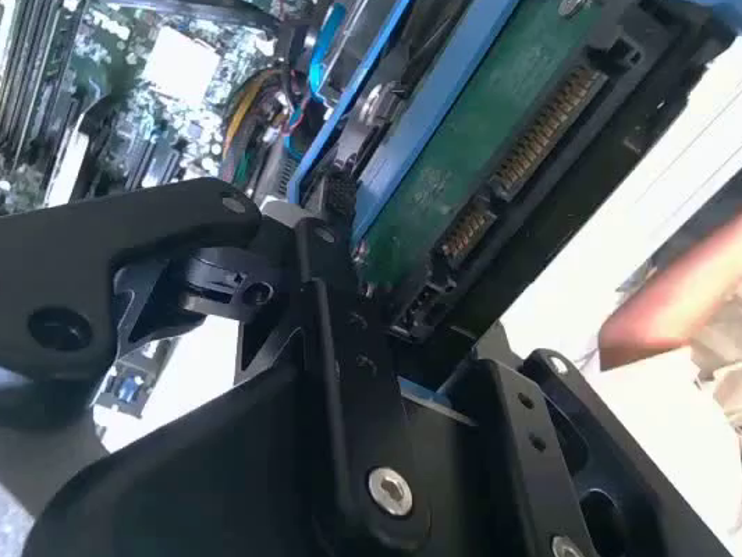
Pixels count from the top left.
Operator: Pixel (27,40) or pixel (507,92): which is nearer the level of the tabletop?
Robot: It's pixel (27,40).
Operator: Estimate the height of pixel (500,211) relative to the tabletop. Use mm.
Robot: Its height is 335 millimeters.
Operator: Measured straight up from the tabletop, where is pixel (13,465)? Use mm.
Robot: It's 382 millimeters up.
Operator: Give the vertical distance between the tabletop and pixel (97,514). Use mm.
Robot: Its height is 389 millimeters.
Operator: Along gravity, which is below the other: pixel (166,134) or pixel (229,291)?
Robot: It's pixel (166,134).
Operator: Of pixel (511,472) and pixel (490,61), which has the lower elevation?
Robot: Pixel (490,61) is lower.
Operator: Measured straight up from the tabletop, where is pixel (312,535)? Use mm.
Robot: It's 386 millimeters up.
